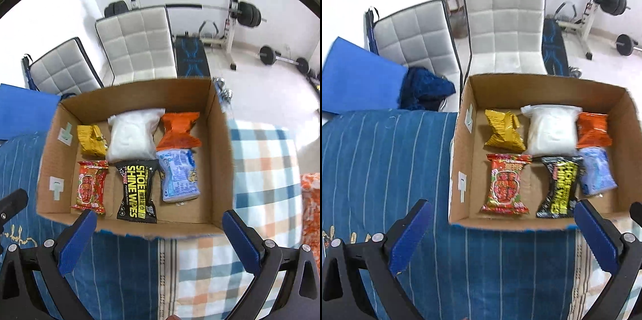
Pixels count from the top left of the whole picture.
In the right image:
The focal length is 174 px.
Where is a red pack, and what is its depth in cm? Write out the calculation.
Pixel: (505, 183)
Edges: (504, 213), (507, 154)
Size in pixels = √((507 - 504)² + (213 - 154)²) = 59 px
True size ≈ 10.6 cm
Distance = focal length · true size / size in pixels = 174 · 10.6 / 59 = 31.3 cm
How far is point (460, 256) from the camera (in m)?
0.28
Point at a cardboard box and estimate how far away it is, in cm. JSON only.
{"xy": [634, 138], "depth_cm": 26.6}
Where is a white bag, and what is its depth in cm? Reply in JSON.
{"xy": [551, 130], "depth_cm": 30.7}
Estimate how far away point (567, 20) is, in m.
1.44
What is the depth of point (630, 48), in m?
1.31
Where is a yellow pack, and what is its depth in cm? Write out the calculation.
Pixel: (503, 131)
Edges: (505, 112), (505, 149)
Size in pixels = 149 - 112 = 37 px
True size ≈ 7.0 cm
Distance = focal length · true size / size in pixels = 174 · 7.0 / 37 = 32.9 cm
